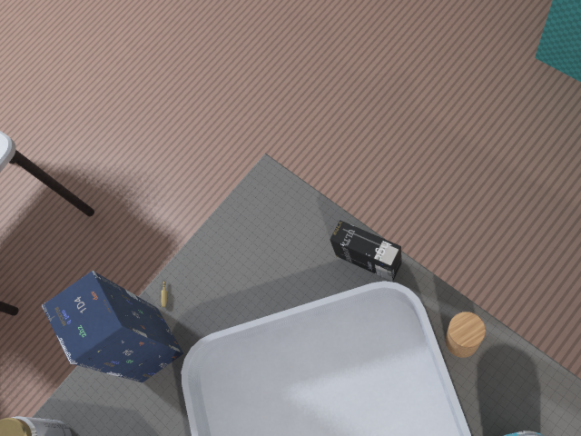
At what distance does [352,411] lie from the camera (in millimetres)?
773

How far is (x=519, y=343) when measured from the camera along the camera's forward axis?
76.9 cm

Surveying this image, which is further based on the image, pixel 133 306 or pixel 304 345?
pixel 304 345

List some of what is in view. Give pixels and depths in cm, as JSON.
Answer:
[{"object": "box", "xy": [111, 329], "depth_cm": 66.4}]

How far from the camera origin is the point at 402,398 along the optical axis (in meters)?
0.768

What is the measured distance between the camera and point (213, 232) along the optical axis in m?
0.898

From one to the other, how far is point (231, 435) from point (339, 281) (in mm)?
243

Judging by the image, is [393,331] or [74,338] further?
[393,331]

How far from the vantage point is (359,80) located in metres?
1.987

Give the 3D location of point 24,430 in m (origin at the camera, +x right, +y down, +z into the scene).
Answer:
(-0.314, 0.251, 0.732)

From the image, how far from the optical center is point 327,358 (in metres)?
0.802

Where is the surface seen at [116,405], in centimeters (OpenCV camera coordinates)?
(-23.4, 25.3, 83.3)

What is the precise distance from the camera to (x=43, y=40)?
7.521 ft

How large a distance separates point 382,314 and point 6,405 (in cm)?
144.7

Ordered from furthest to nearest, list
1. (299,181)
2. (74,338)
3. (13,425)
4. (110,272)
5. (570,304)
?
(110,272) → (570,304) → (299,181) → (13,425) → (74,338)

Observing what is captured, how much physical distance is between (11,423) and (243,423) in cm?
27.9

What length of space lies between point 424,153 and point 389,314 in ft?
3.711

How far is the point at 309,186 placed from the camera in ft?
2.941
